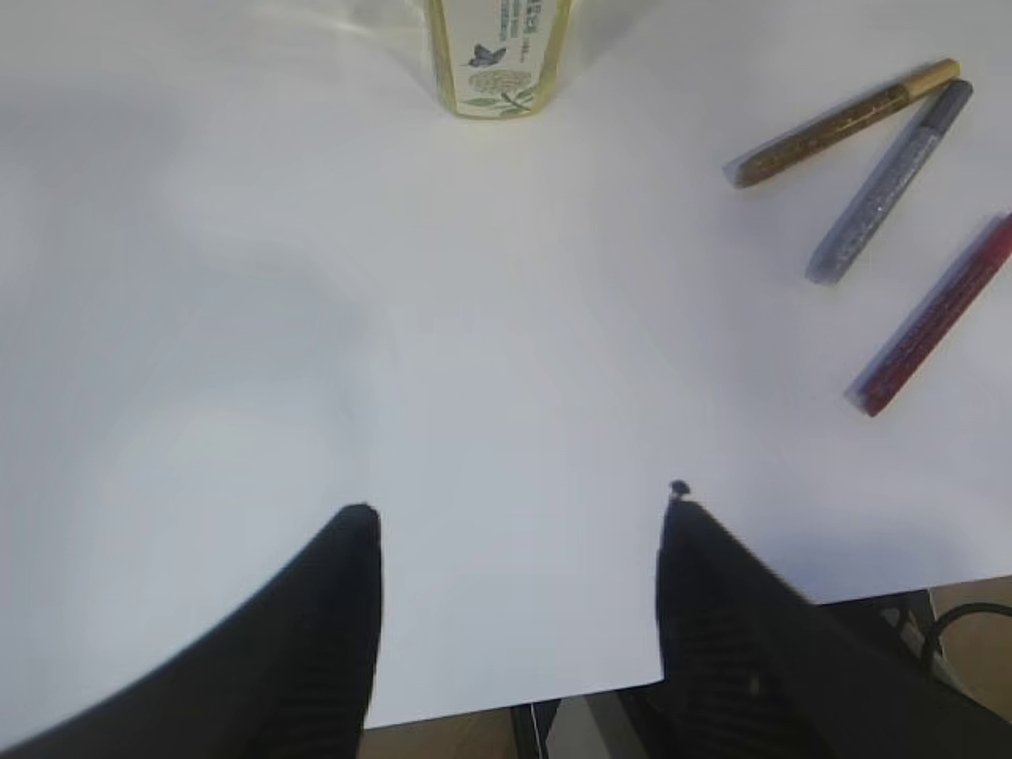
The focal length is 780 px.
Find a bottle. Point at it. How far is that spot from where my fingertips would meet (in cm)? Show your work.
Where the fingertips would meet: pixel (521, 559), depth ≈ 12.0 cm
Bottle: pixel (497, 48), depth ≈ 32.3 cm
Forward = object depth − fingertip depth = 32.3 − 12.0 = 20.3 cm
Right of the fingertips ≈ -0.6 cm
Down from the fingertips ≈ -15.8 cm
Total distance = √(forward² + right² + down²) = √(20.3² + (-0.6)² + (-15.8)²) = 25.7 cm
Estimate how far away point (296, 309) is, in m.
0.39
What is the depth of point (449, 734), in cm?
74.0
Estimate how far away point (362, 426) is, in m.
0.39
